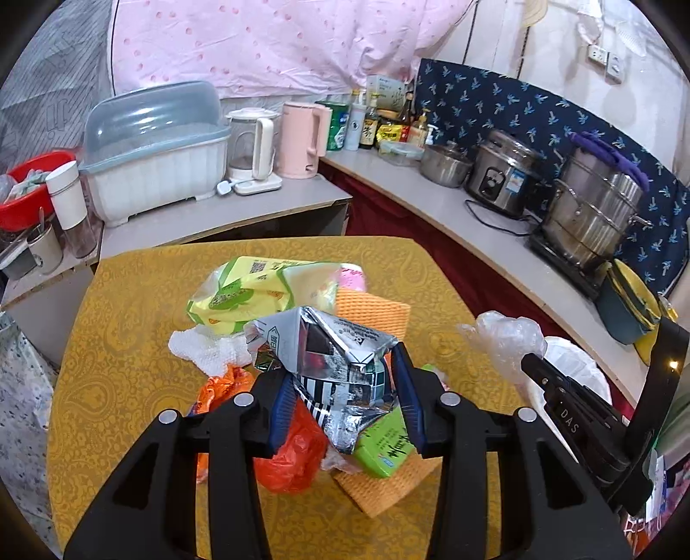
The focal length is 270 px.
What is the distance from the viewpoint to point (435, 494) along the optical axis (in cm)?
20.6

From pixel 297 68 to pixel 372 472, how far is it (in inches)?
41.39

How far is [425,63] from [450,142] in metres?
0.568

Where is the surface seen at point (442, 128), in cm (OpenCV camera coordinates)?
(46.7, -73.0, 107.3)

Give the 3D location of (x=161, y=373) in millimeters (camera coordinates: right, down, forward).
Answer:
(-227, 116, 255)

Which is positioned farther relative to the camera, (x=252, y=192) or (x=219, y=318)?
(x=252, y=192)

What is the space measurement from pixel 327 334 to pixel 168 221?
0.609 meters

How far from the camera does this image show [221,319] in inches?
11.40

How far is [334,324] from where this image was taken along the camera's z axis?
10.4 cm

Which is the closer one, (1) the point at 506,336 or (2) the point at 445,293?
(1) the point at 506,336

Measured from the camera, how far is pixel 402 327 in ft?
1.092

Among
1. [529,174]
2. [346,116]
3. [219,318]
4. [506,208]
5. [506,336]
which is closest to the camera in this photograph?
[506,336]

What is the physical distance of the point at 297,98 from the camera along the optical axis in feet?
2.600

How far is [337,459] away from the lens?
0.742 feet

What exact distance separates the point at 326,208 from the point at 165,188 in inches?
18.94

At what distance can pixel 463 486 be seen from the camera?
0.042 meters

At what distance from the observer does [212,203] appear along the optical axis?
602mm

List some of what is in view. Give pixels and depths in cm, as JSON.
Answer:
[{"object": "white tissue", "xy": [203, 349], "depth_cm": 27.2}, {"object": "yellow-green wrapper", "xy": [255, 293], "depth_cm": 27.1}, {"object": "green box", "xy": [384, 440], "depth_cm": 21.6}, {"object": "yellow tabletop", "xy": [130, 302], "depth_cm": 31.5}, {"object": "crumpled foil packet", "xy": [332, 362], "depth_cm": 9.6}]
